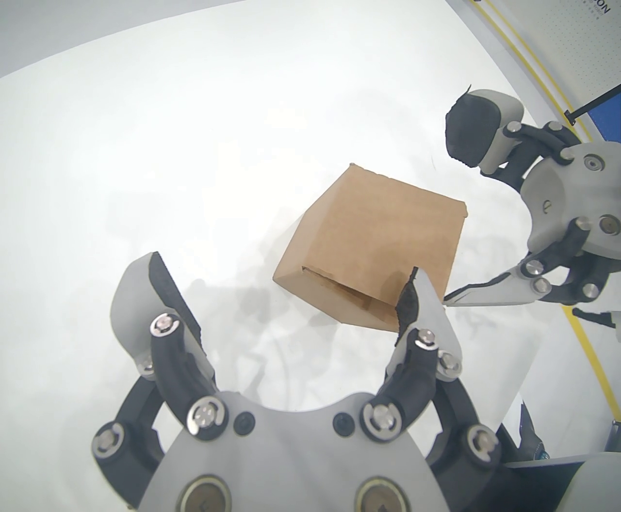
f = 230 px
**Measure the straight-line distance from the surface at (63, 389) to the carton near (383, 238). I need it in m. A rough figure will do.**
0.24 m

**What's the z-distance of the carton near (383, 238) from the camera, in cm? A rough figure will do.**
13 cm

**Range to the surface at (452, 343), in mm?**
83 mm

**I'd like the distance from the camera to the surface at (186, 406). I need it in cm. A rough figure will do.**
6 cm

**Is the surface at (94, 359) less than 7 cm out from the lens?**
No

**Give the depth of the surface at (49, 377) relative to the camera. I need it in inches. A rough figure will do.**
6 in

